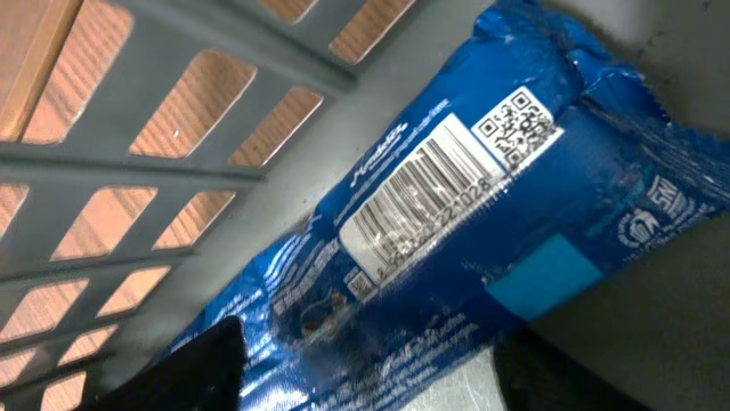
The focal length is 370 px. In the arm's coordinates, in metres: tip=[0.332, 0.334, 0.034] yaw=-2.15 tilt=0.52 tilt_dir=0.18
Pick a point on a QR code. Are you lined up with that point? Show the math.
QR code: at (518, 131)
Where the gripper would land: (365, 337)
Gap right in the picture: about 0.034 m
Gap up in the picture: about 0.050 m
Picture right, in the arm's axes = (cos(yaw), sin(yaw)) = (cos(-2.15), sin(-2.15)) = (-0.547, -0.837)
Picture up, in the arm's axes = (-sin(yaw), cos(yaw)) = (0.837, -0.547)
Move = gap right * picture right + gap up * picture up = 0.034 * (-0.547, -0.837) + 0.050 * (0.837, -0.547) = (0.023, -0.056) m
Goal = tip + move = (0.332, 0.334) + (0.023, -0.056) = (0.355, 0.278) m
Distance to move = sqrt(0.023^2 + (-0.056)^2) = 0.061 m
Lined up (within 0.02 m)? 0.061 >= 0.02, so no
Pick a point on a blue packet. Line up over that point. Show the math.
Blue packet: at (533, 176)
Where the gripper would land: (365, 337)
Gap right in the picture: about 0.037 m
Gap up in the picture: about 0.042 m
Picture right, in the arm's axes = (cos(yaw), sin(yaw)) = (cos(-2.15), sin(-2.15)) = (-0.547, -0.837)
Picture up, in the arm's axes = (-sin(yaw), cos(yaw)) = (0.837, -0.547)
Move = gap right * picture right + gap up * picture up = 0.037 * (-0.547, -0.837) + 0.042 * (0.837, -0.547) = (0.015, -0.054) m
Goal = tip + move = (0.332, 0.334) + (0.015, -0.054) = (0.347, 0.280) m
Distance to move = sqrt(0.015^2 + (-0.054)^2) = 0.056 m
Lined up before the move (within 0.02 m)? 0.056 >= 0.02, so no
